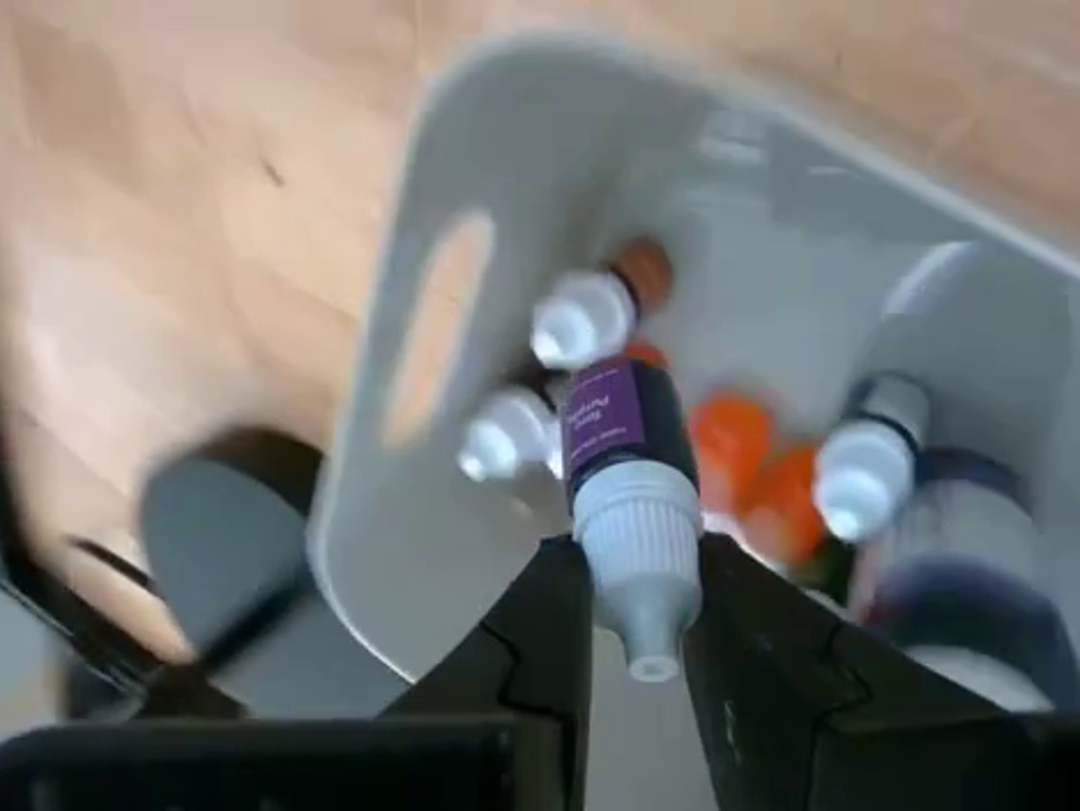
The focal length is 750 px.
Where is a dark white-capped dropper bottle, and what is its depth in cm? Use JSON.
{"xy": [627, 445], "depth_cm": 10.2}
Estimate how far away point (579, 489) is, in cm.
10.2
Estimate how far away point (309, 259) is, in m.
0.237
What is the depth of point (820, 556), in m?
0.185
